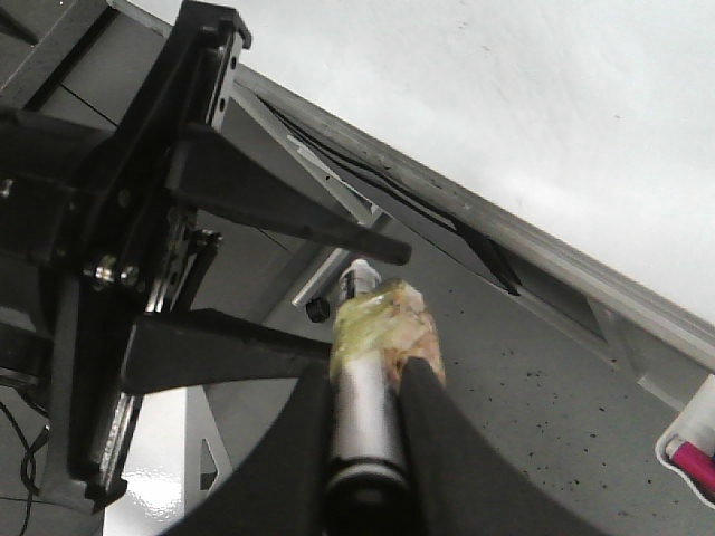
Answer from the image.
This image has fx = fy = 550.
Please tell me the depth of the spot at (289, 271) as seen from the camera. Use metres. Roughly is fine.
1.45
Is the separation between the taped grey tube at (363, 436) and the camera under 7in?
Yes
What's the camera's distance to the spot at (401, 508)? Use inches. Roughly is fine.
3
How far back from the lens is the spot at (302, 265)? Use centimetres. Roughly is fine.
146
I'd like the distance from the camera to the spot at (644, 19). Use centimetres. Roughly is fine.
21
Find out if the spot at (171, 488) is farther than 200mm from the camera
Yes
